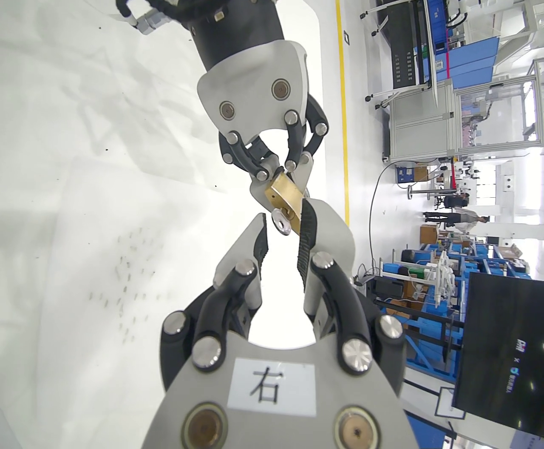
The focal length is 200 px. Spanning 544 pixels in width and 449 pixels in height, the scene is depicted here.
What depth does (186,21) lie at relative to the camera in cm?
11.1

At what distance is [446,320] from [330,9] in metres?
3.21

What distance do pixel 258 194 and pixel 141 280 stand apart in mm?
213

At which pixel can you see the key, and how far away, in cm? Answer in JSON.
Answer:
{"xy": [281, 220], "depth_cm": 14.2}

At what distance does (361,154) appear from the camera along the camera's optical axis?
2.48 meters

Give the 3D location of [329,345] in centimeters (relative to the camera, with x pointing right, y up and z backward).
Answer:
(1.7, -4.0, -6.0)

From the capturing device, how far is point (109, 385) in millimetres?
225

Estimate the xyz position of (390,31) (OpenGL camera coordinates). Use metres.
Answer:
(1.556, 2.416, -2.509)

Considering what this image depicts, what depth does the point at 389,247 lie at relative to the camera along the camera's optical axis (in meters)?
3.29

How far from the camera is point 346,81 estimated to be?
86.27 inches

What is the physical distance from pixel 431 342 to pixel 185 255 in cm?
250.6

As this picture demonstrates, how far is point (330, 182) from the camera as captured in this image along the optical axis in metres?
2.00

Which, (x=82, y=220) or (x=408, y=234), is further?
(x=408, y=234)

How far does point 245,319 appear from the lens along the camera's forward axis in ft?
0.27

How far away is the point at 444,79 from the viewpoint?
2.42 m

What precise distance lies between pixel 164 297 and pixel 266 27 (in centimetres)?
31.0

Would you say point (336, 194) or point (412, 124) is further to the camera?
point (412, 124)

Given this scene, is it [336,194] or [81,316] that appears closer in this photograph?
[81,316]
